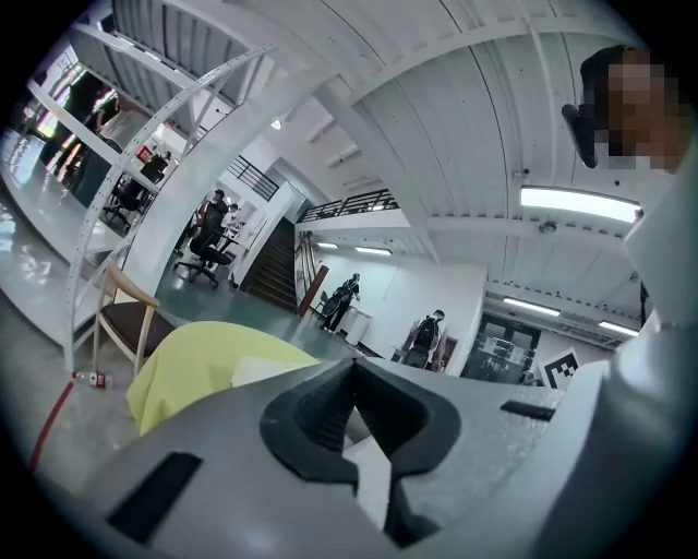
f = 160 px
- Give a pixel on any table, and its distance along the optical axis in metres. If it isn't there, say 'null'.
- (207, 355), 0.32m
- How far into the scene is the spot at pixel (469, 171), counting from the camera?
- Depth: 1.46m.
